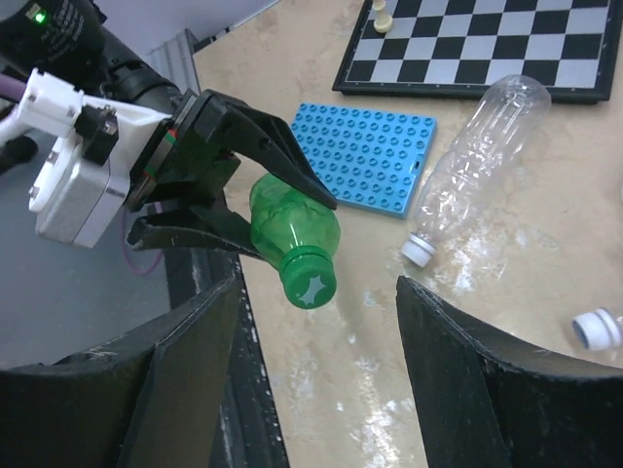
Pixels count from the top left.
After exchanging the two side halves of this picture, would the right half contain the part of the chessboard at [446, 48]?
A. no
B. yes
A. no
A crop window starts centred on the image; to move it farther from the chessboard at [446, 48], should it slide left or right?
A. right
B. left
B. left
